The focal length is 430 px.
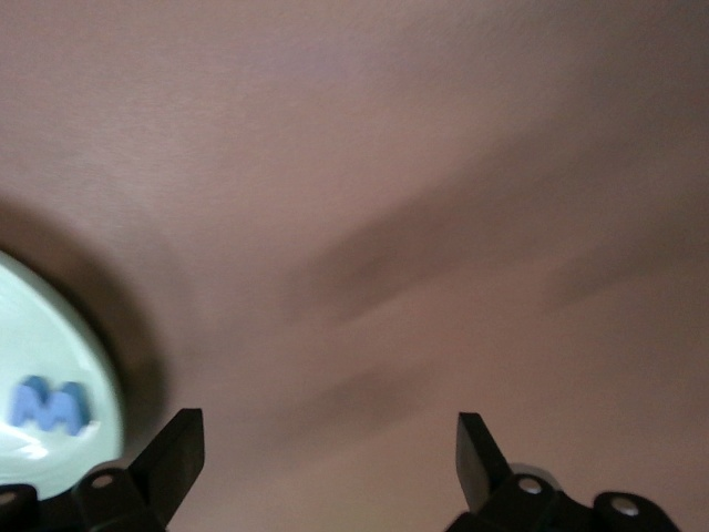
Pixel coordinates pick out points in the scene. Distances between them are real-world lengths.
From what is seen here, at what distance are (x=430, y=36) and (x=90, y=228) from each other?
0.579 ft

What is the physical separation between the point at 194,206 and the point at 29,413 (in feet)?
0.511

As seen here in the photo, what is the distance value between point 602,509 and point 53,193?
0.238m

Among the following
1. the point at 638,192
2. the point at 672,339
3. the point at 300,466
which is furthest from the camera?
the point at 300,466

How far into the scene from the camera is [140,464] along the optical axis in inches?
4.53

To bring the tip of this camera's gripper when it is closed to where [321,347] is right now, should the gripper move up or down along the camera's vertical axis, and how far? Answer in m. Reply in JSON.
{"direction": "up", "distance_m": 0.022}

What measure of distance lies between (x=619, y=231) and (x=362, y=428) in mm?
170

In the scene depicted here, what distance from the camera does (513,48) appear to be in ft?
0.563

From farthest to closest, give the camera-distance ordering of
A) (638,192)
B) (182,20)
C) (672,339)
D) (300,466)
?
1. (300,466)
2. (672,339)
3. (638,192)
4. (182,20)

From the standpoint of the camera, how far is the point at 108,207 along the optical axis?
0.655ft

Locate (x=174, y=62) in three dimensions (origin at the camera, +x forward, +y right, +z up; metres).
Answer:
(0.176, -0.076, 0.086)

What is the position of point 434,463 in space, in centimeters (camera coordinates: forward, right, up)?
(25.8, 4.6, -11.6)

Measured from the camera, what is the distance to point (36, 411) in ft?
0.765

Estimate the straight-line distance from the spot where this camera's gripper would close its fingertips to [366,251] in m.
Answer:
0.084

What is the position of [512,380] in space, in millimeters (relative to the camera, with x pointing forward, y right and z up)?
(233, 84, -60)

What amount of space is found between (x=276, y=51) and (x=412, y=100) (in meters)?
0.059

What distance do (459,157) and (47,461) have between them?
0.945 feet

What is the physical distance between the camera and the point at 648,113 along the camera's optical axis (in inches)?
7.11

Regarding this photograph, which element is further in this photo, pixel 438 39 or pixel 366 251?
pixel 366 251

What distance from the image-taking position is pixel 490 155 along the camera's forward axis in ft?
0.617

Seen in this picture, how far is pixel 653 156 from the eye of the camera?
187 mm

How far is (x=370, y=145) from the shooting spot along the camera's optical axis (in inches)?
7.36

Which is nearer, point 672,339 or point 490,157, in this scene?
point 490,157

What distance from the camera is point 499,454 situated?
0.121 m

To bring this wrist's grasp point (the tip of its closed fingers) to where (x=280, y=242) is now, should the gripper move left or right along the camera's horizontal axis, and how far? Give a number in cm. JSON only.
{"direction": "left", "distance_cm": 2.6}

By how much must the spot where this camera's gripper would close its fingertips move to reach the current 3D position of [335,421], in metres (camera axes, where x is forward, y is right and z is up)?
(0.082, -0.003, -0.024)

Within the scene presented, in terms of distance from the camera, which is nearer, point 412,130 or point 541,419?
point 412,130
